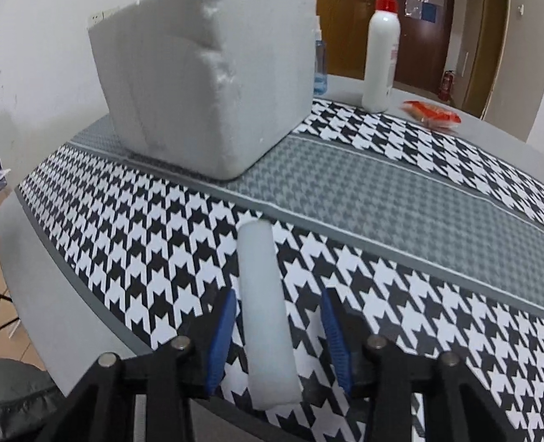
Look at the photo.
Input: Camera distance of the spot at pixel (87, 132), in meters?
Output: Approximately 0.345 meters.
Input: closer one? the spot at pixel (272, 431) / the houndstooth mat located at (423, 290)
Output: The spot at pixel (272, 431).
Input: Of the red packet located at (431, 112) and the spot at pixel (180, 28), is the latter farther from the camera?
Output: No.
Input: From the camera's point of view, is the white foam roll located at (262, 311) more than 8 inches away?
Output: No.
